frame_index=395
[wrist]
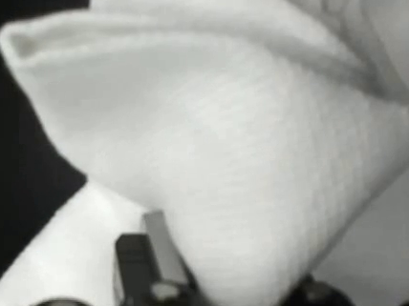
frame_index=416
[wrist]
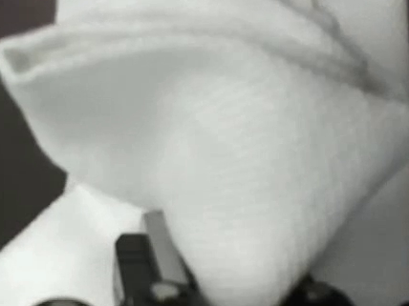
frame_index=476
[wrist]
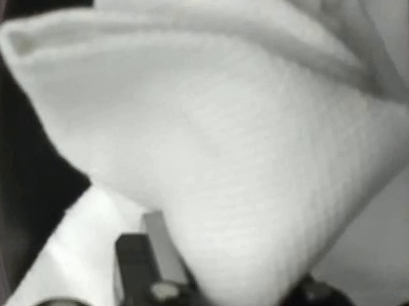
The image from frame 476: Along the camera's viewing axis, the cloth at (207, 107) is 5.6 inches out.
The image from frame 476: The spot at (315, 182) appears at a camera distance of 5.4 inches.
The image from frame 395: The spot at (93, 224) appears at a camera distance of 6.8 inches.
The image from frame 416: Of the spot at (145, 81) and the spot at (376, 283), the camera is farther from the spot at (376, 283).
